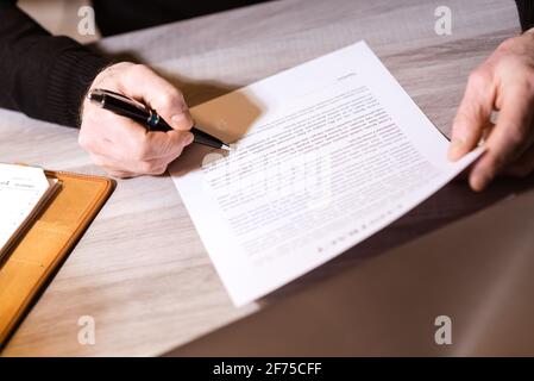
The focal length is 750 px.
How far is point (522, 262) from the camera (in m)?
0.74
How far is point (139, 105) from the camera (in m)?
0.65
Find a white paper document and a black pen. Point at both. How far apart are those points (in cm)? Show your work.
White paper document: at (308, 168), depth ≈ 63.6 cm
Black pen: at (145, 116), depth ≈ 65.0 cm
Gap across the image ≈ 14.7 cm
Depth gap = 65.0 − 63.6 = 1.4 cm
Straight-line distance = √(gap across the image² + depth gap²) = √(14.7² + 1.4²) = 14.8 cm
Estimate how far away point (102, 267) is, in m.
0.63
